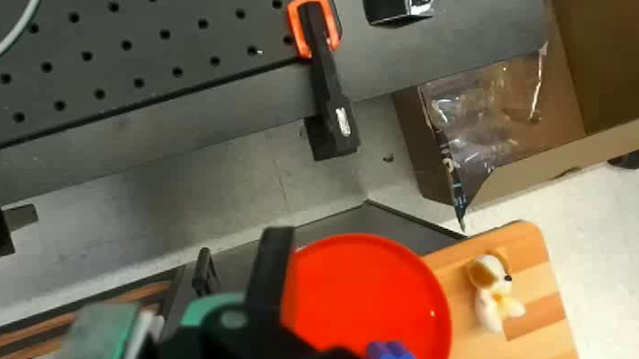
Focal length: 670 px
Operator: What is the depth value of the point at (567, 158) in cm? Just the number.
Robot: 90.3
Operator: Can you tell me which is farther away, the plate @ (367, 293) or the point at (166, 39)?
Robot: plate @ (367, 293)
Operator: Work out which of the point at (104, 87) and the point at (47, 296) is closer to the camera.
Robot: point at (104, 87)
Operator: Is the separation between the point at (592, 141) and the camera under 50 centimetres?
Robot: No
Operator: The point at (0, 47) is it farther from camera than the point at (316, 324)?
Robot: No
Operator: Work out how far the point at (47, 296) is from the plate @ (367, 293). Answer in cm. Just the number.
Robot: 75.1
